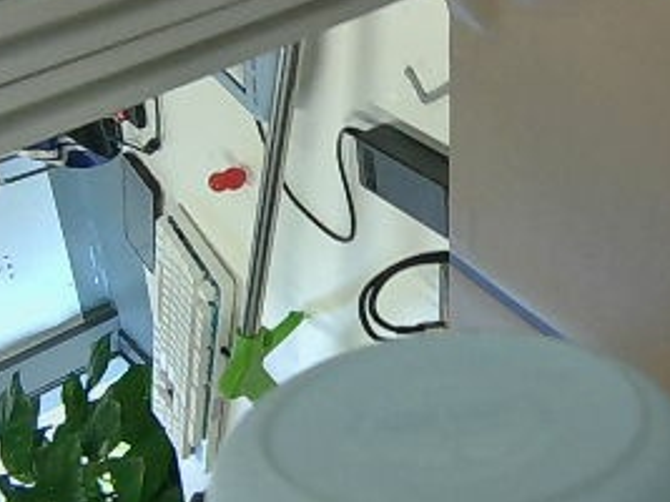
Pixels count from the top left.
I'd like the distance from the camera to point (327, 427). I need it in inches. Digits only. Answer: 5.4
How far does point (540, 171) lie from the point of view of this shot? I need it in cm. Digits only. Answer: 62.8
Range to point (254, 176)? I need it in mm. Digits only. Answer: 1104
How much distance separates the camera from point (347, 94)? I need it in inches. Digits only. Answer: 35.7
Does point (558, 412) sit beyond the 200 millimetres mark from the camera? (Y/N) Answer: N.
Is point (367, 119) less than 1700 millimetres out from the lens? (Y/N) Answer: Y.
